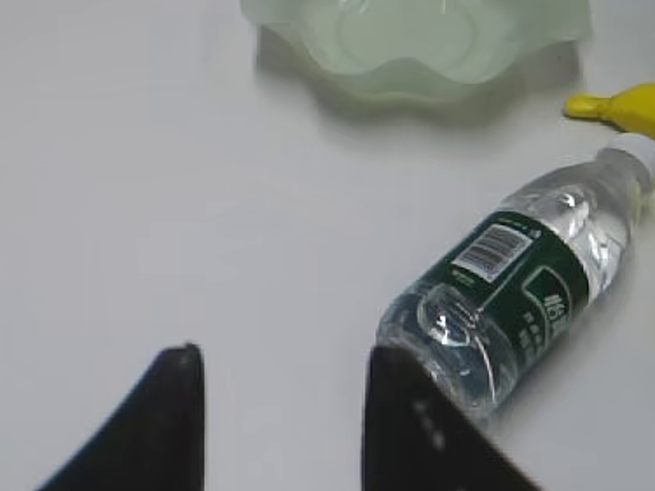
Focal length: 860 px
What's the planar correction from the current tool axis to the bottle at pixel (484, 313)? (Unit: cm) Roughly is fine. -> 9 cm to the right; 10 cm down
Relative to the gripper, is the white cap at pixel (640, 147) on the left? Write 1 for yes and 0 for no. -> 0
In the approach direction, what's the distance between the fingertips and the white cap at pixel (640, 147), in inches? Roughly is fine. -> 13 in
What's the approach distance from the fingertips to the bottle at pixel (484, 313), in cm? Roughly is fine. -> 20 cm
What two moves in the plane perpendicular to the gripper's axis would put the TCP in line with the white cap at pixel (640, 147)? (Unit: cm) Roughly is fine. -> 19 cm to the right; 7 cm down
